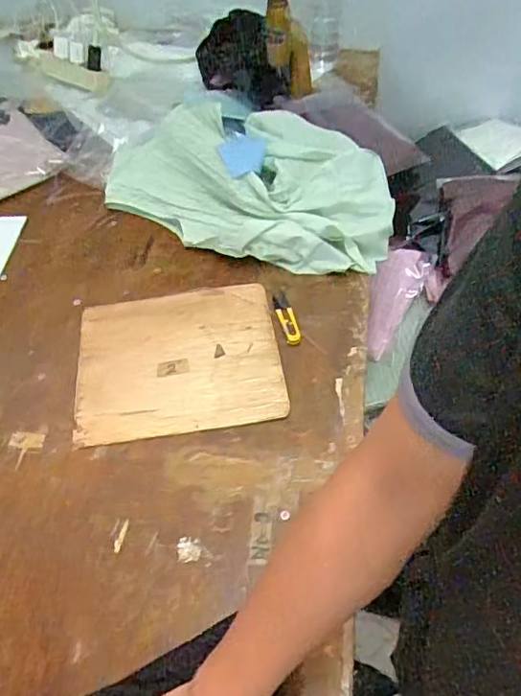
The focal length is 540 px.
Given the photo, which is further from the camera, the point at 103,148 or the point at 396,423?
the point at 103,148

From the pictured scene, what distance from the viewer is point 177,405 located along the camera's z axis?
72.1 cm

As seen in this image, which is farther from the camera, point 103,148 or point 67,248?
point 103,148

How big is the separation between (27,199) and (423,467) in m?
0.893

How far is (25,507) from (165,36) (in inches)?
46.83

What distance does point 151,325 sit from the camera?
2.637ft

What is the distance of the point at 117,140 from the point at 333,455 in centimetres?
74.5

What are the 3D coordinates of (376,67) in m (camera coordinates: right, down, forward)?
(0.291, -0.701, 1.345)

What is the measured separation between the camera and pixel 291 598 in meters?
0.391

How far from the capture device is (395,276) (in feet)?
4.096

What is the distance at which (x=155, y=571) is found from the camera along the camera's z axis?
0.598 m

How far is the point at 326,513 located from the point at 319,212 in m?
0.625

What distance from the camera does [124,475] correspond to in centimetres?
66.4

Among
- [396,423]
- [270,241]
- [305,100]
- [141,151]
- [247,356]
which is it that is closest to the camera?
[396,423]

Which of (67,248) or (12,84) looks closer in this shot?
(67,248)

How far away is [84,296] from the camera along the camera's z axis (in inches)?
33.08

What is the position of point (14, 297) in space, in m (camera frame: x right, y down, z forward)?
(-0.393, -0.080, 0.860)

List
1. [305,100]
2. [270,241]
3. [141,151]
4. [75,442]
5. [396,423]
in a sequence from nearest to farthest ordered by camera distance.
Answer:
[396,423] → [75,442] → [270,241] → [141,151] → [305,100]

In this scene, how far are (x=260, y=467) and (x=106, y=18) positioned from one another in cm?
116.8

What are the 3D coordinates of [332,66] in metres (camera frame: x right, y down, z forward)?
(0.172, -0.669, 1.279)

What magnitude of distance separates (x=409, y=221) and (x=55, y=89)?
32.68 inches

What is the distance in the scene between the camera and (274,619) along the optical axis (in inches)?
15.33

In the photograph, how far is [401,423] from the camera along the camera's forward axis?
0.376 meters
